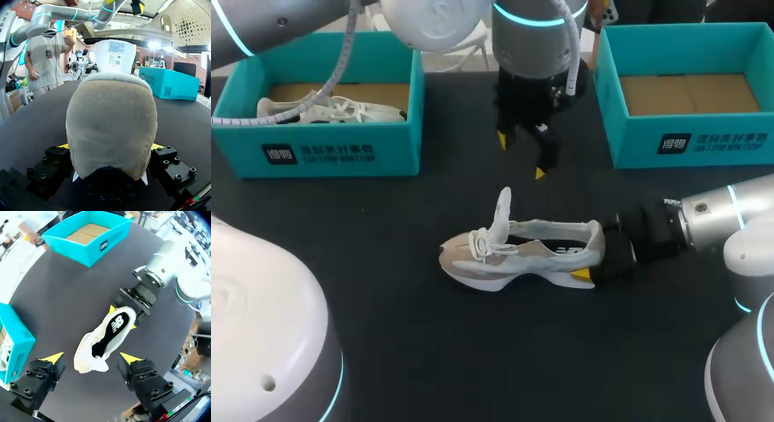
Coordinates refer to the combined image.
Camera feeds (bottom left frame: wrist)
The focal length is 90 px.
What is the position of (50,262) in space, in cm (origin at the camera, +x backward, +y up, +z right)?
(-36.8, 29.2, -27.9)

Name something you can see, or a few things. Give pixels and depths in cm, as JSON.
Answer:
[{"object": "dark insole", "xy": [113, 328], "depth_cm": 32.6}]

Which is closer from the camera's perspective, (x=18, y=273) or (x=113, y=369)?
(x=113, y=369)

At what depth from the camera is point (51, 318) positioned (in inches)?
13.65

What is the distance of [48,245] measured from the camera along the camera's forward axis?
31.8cm

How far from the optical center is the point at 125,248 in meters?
0.401

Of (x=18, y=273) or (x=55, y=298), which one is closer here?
(x=55, y=298)

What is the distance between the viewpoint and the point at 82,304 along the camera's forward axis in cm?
36.1

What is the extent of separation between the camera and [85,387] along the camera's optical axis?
330 millimetres

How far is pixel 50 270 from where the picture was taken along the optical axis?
36.5 cm

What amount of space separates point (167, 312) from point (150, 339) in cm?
15.9

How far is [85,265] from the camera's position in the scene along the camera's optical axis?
37.3 centimetres

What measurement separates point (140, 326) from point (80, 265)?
0.377 meters

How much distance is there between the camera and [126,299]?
0.303 m

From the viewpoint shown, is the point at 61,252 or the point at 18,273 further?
the point at 18,273

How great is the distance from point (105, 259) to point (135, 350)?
0.428 metres

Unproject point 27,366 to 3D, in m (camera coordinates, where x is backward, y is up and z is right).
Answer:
(-0.312, -0.270, -0.407)

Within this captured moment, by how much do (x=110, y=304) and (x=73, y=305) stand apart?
0.149 metres
